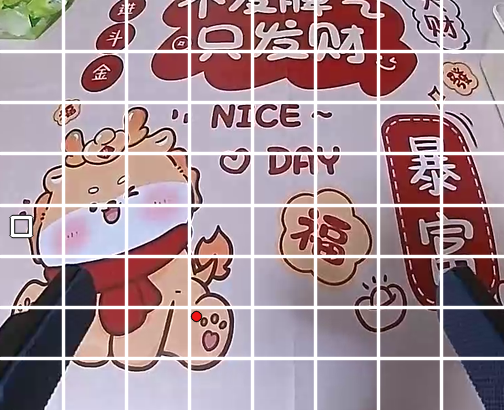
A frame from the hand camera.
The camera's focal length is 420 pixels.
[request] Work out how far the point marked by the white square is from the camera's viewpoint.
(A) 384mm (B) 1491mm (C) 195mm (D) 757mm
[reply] A
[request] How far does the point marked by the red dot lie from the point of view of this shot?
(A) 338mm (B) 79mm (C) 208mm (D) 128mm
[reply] A
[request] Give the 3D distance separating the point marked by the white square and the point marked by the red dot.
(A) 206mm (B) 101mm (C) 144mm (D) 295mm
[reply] A
